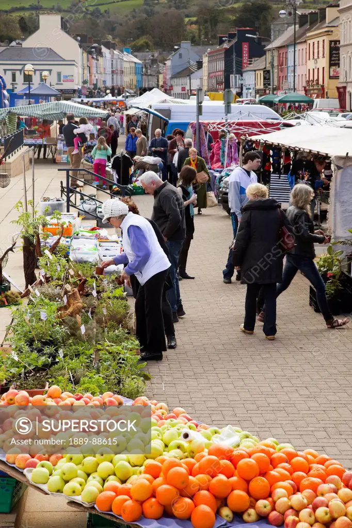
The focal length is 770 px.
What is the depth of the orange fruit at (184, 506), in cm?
377.7
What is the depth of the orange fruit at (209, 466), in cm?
393.9
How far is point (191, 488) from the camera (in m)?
3.86
